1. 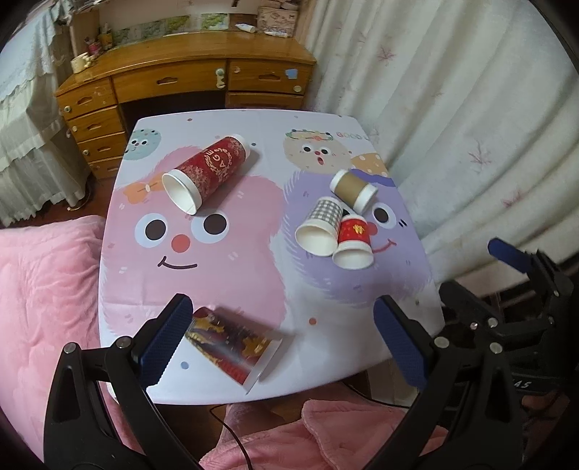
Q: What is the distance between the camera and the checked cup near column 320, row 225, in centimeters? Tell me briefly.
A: Estimated at 35.1 centimeters.
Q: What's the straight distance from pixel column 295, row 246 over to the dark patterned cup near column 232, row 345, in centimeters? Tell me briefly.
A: 21.8 centimeters
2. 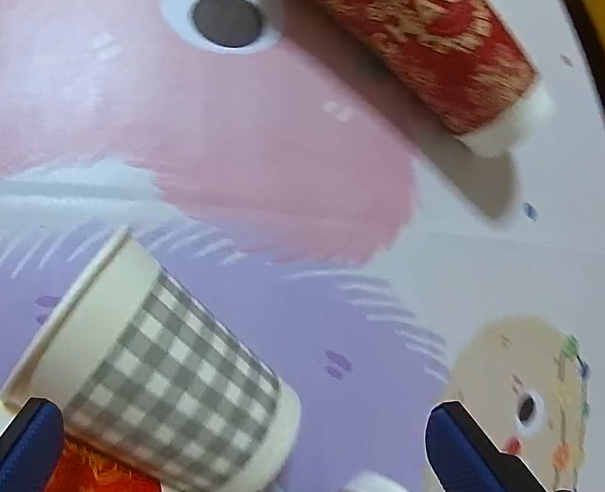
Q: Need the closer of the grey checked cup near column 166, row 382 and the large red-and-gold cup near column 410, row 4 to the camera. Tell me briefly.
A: The grey checked cup is closest.
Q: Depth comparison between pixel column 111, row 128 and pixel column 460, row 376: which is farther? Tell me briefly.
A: Pixel column 460, row 376 is more distant.
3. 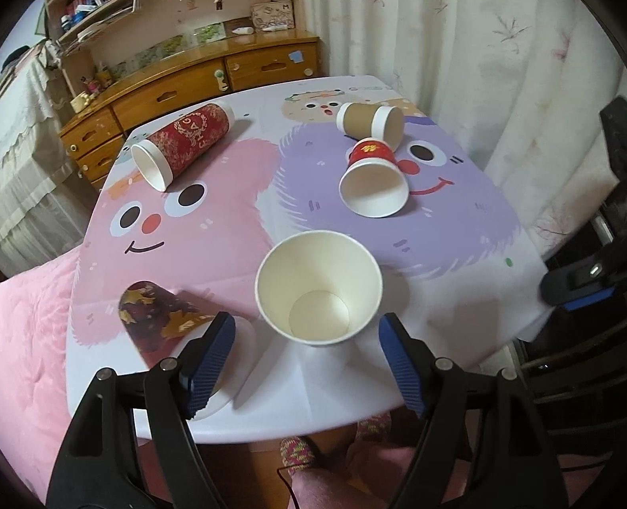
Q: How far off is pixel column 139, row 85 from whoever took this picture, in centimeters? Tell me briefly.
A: It's 59.3 centimeters away.
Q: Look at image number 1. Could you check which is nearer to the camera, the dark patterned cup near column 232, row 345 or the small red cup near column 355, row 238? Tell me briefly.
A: Going with the dark patterned cup.
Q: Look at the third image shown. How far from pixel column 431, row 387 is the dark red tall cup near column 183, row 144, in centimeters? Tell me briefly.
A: Just about 38.6 centimeters.
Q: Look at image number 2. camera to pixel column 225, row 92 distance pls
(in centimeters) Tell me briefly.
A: The depth is 22.5 centimeters.
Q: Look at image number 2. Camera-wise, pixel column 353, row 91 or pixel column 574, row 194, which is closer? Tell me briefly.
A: Pixel column 353, row 91, I think.
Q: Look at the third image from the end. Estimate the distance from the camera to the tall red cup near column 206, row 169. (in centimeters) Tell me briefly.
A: Looks like 36.1 centimeters.
